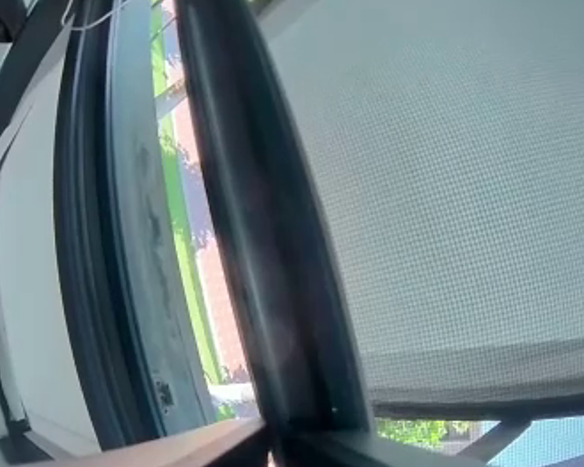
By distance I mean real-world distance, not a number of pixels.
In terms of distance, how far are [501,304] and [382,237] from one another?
0.579 feet

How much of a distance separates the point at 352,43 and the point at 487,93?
0.740 ft

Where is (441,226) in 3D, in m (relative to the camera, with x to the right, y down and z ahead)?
(0.189, -0.014, 0.322)

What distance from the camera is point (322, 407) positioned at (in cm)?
8.6

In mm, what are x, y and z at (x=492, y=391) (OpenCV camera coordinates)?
(245, 176, 243)

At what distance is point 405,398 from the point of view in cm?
30.4

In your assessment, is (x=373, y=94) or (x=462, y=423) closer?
(x=462, y=423)

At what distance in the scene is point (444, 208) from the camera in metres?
0.32

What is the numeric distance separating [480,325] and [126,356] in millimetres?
372

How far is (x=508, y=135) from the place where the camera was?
0.27 meters

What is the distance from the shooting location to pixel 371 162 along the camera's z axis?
387 millimetres

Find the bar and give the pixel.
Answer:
(240,194)

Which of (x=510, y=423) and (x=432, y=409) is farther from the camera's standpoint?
(x=432, y=409)

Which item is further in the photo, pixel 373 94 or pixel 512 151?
pixel 373 94

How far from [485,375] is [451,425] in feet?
0.24

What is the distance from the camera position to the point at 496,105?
0.28 metres

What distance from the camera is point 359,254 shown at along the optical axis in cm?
39.6

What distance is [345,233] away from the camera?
0.41m
